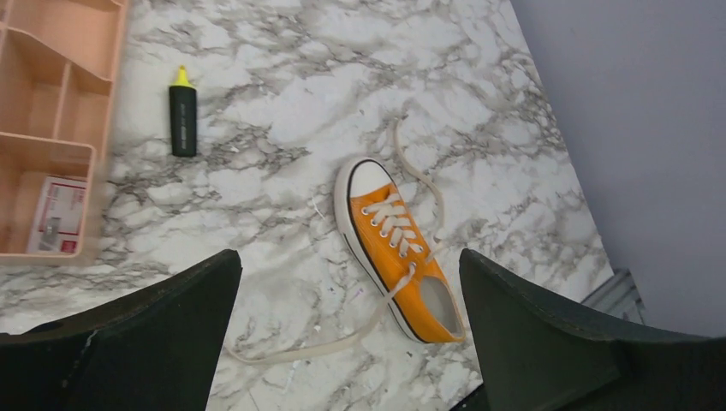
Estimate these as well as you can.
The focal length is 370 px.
Someone told to hand over the right one of the yellow cap at (182, 80) and the shoe at (383, 239), as seen in this photo, gives the yellow cap at (182, 80). Was that wrong? yes
Which side of the yellow cap at (182, 80) needs a block so the shoe at (383, 239) can't slide sideways into it, right or left, from the camera's view? right
